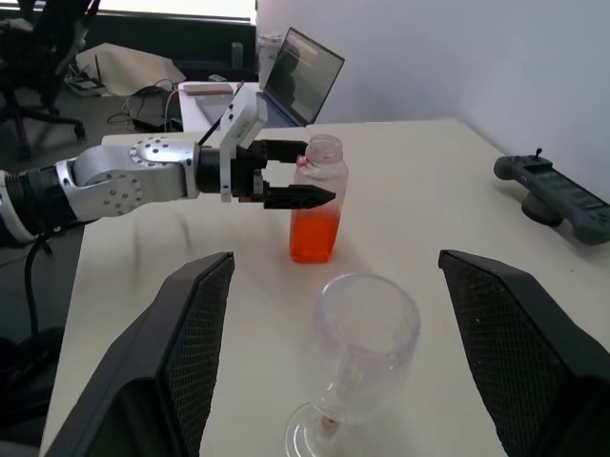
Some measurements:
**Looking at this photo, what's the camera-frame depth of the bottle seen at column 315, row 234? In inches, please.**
About 17.0 inches

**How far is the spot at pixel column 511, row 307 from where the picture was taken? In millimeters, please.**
About 71 millimeters

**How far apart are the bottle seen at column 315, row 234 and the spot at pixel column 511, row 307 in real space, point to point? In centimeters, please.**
About 36.2 centimeters

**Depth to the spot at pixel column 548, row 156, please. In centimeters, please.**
About 67.4 centimeters

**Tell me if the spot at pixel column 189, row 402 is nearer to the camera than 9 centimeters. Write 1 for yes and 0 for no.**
1

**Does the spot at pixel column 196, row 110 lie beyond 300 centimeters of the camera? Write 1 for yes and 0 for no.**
0

